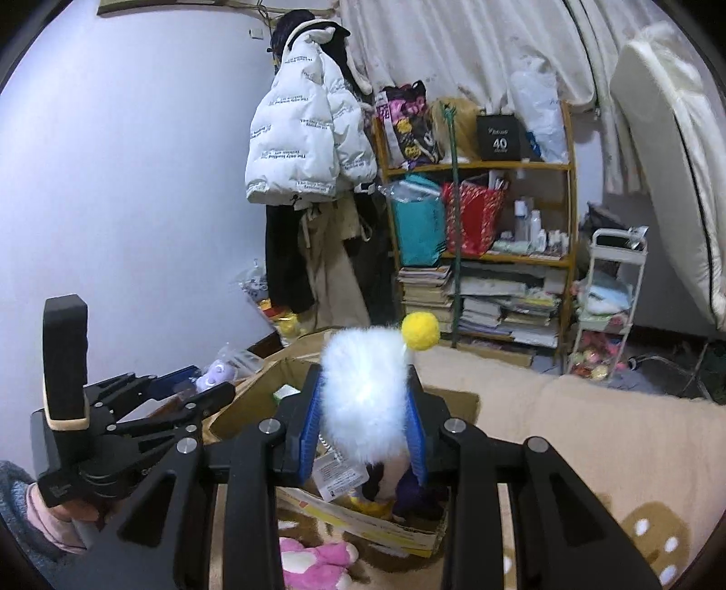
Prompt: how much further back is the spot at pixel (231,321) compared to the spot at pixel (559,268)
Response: About 0.376 metres further away.

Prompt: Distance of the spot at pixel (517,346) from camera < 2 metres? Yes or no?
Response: Yes

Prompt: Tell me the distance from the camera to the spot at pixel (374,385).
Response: The spot at pixel (374,385) sits about 0.106 metres away.

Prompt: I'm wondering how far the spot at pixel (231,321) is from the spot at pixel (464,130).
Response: It's about 1.239 metres.

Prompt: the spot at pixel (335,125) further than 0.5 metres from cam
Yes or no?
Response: Yes

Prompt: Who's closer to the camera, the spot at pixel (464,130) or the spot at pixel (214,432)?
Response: The spot at pixel (214,432) is in front.

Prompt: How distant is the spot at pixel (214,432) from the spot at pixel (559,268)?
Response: That's roughly 1.067 metres.

